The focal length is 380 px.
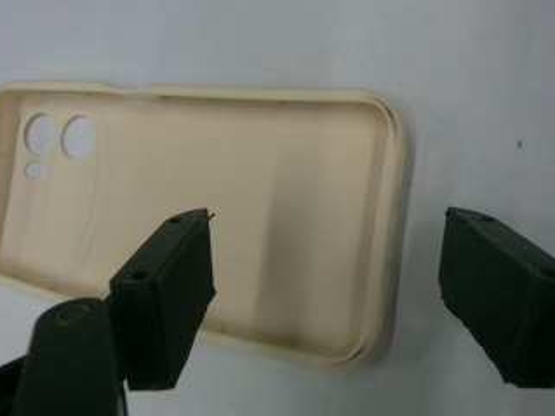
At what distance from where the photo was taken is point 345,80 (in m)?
0.123

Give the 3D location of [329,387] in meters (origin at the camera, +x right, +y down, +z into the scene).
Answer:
(0.017, 0.057, 0.119)

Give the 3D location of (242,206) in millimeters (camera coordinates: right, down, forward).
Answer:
(-12, -1, 133)

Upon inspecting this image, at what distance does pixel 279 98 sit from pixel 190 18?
0.053 metres

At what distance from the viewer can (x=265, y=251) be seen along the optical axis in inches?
5.08

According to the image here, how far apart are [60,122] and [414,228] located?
0.502 feet

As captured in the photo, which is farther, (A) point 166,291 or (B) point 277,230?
(B) point 277,230

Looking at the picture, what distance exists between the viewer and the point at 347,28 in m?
0.124

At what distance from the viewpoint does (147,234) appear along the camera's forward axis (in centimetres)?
14.8

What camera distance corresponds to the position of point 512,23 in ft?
0.348

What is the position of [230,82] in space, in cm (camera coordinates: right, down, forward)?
(-1.7, -4.6, 13.9)

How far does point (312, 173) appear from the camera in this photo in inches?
4.91

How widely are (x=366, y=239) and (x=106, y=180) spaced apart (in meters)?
0.107

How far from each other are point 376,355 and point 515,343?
5.6cm

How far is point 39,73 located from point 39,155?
38 millimetres

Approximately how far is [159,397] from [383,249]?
0.099 metres

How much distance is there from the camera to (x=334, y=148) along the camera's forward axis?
12.2cm

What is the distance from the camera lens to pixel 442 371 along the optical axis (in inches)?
4.23

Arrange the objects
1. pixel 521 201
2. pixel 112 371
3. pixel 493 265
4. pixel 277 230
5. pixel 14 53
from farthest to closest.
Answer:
pixel 14 53, pixel 277 230, pixel 521 201, pixel 493 265, pixel 112 371

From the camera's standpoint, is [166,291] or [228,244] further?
[228,244]

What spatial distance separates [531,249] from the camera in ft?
0.225

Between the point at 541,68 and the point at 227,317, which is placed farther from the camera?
the point at 227,317

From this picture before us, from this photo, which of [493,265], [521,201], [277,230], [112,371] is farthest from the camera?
[277,230]
